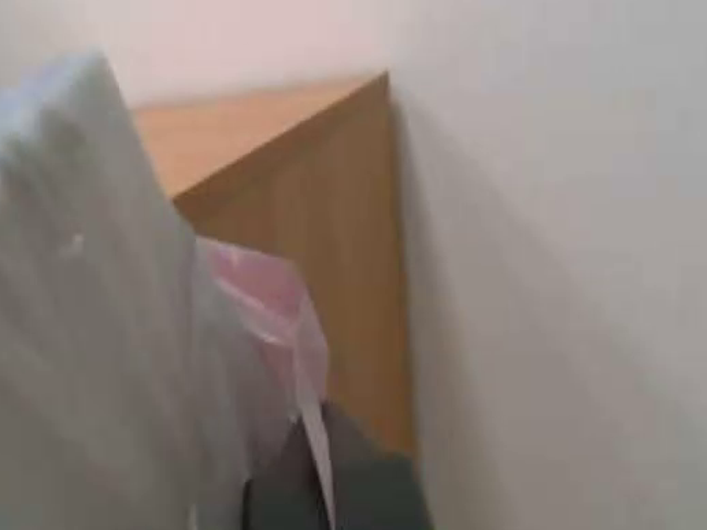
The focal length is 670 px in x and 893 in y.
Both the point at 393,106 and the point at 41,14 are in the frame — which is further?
the point at 41,14

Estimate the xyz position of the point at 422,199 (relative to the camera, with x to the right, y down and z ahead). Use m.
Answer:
(0.055, -0.039, 0.559)

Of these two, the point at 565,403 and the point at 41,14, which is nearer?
the point at 565,403

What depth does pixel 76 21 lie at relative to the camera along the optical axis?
638mm

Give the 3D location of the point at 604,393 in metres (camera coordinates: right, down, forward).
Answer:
(0.198, 0.078, 0.544)

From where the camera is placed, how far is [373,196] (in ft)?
1.648

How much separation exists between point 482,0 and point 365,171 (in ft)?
0.418

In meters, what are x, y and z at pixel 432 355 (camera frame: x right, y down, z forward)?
(0.067, 0.060, 0.590)

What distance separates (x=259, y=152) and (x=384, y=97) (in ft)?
0.682

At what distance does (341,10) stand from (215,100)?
128 mm

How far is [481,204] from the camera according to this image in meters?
0.543

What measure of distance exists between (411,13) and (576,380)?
25.3cm

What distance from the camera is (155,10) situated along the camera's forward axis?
0.605 metres

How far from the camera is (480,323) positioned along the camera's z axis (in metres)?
0.568

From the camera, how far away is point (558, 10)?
49.2 cm

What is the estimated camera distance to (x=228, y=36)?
587 millimetres

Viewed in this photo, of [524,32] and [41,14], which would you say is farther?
[41,14]

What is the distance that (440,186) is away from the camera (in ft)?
1.809

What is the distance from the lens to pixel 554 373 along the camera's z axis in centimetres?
55.4

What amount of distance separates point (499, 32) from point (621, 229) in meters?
0.140

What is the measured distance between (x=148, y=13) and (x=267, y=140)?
317mm
